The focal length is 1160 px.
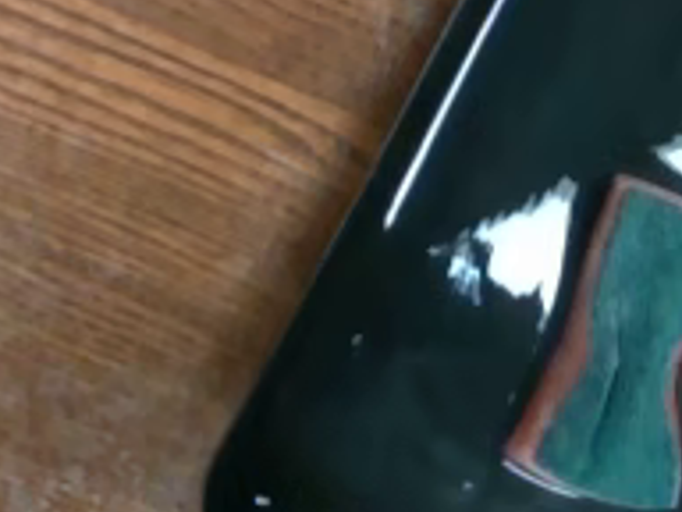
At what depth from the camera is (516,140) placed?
13.82 inches

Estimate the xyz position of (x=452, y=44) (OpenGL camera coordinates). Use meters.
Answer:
(0.035, 0.063, -0.348)

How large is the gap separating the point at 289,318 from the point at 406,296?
37mm

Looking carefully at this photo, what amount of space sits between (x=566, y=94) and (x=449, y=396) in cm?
9.9

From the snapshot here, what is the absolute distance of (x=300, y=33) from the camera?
0.354m

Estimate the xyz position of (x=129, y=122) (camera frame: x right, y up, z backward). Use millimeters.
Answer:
(-61, 39, -358)

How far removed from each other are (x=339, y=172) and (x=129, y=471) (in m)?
0.112

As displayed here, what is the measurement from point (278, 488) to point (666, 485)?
0.400ft

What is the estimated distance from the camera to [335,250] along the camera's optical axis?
0.344 m

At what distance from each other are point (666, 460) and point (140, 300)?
17.1 cm

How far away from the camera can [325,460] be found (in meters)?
0.359

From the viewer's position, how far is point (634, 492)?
1.165ft

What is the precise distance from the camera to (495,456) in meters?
0.357

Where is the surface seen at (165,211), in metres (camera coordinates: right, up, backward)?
(-0.051, 0.013, -0.359)

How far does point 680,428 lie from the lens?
353 mm

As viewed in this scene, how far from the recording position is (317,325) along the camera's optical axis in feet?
1.172

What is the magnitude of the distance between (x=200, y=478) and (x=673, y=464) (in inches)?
5.84

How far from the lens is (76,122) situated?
35.9cm
